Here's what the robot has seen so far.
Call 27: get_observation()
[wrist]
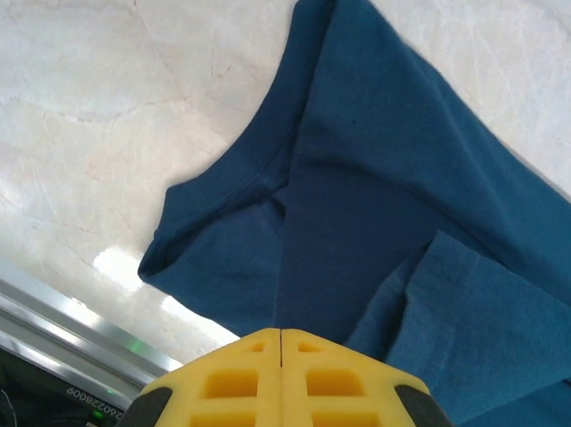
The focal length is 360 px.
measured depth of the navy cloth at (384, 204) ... 0.240m
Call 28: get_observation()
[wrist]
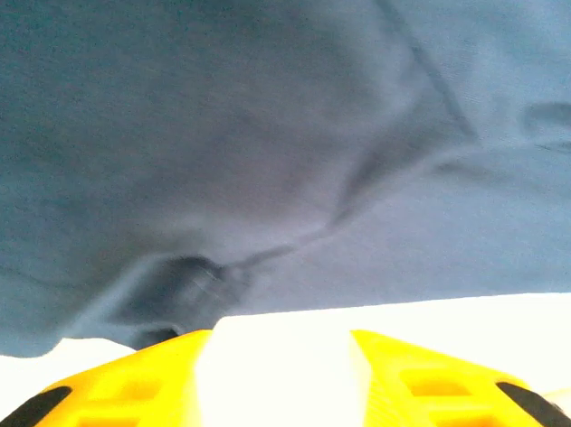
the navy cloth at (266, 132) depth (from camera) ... 0.115m
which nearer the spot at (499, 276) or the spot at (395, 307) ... the spot at (395, 307)
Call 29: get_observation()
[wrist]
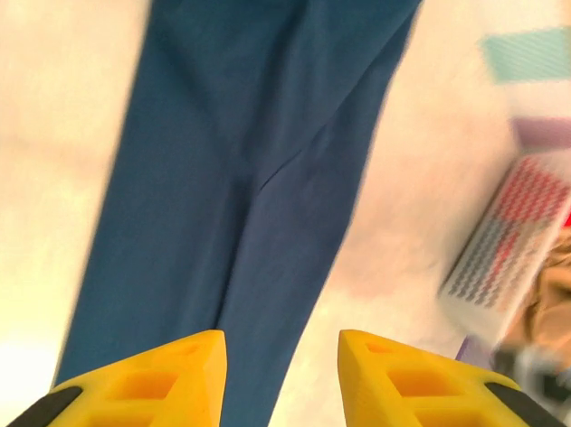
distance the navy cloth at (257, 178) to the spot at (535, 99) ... 0.429m
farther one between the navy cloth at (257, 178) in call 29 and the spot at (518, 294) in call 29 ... the spot at (518, 294) in call 29
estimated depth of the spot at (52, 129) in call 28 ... 0.091m
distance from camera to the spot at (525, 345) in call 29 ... 0.487m
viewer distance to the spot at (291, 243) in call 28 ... 0.142m
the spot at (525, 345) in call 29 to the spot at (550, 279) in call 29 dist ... 0.099m
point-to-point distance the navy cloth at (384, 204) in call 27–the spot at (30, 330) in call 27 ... 0.255m
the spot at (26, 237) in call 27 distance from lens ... 0.216m
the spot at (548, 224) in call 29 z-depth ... 0.466m
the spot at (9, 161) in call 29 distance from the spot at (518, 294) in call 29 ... 0.520m
